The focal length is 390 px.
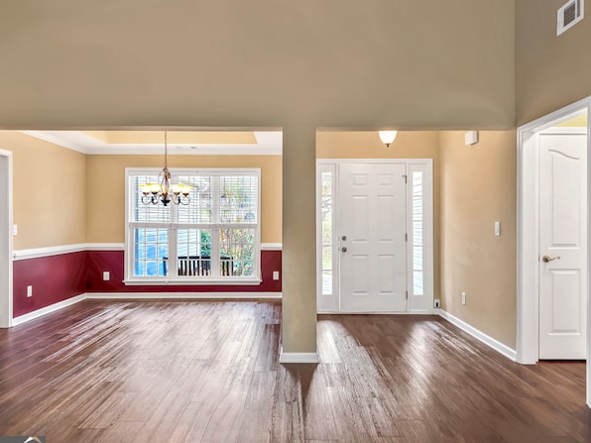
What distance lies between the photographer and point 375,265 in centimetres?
544

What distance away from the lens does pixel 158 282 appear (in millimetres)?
6534

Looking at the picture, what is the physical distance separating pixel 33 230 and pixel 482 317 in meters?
5.72

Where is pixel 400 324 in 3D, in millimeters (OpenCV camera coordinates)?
(1308, 1290, 4914)

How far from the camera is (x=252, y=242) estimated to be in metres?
6.61

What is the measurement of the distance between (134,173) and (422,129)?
4.86 m

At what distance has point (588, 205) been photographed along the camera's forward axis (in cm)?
276

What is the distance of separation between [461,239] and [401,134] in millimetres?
1654

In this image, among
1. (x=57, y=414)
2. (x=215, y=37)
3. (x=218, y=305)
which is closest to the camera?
(x=57, y=414)

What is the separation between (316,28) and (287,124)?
36.2 inches

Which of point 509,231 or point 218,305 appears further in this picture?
point 218,305

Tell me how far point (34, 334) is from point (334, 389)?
11.8 ft

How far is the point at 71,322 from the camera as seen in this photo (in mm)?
4981

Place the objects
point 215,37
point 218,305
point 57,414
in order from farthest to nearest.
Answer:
point 218,305
point 215,37
point 57,414

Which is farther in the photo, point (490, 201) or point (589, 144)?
point (490, 201)

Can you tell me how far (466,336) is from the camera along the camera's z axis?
14.5 feet

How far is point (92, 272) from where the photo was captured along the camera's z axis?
652 centimetres

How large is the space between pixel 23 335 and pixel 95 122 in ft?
8.70

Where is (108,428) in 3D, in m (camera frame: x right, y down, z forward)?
(-1.15, 1.27, 2.39)

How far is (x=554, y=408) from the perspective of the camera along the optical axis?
2706 mm

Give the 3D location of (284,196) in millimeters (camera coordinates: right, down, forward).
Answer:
(-107, -231, 3650)

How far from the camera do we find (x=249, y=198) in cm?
663

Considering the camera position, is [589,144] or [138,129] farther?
[138,129]
